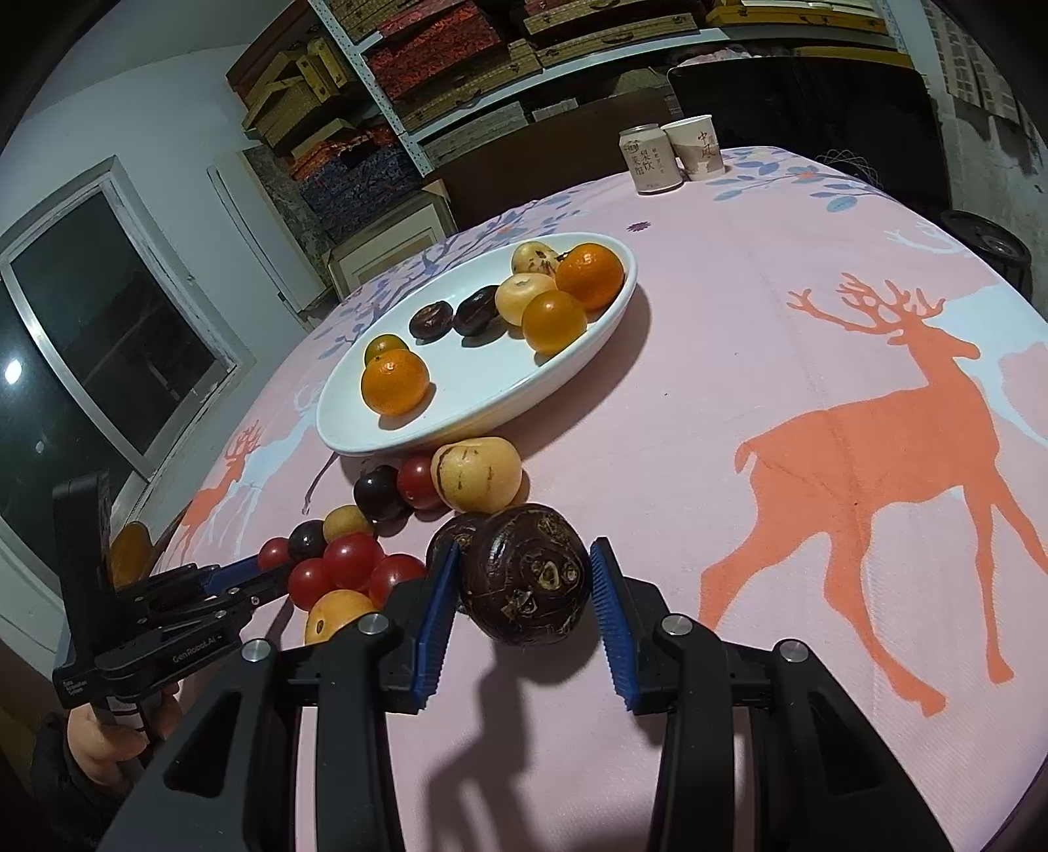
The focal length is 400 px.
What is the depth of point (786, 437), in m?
0.14
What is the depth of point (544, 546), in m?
0.11
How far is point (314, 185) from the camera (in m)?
1.33
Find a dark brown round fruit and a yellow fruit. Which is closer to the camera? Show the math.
Dark brown round fruit: pixel (478, 309), depth ≈ 27.3 cm
Yellow fruit: pixel (340, 607), depth ≈ 14.6 cm
Comparison: 14.6 < 27.3
Closer: yellow fruit
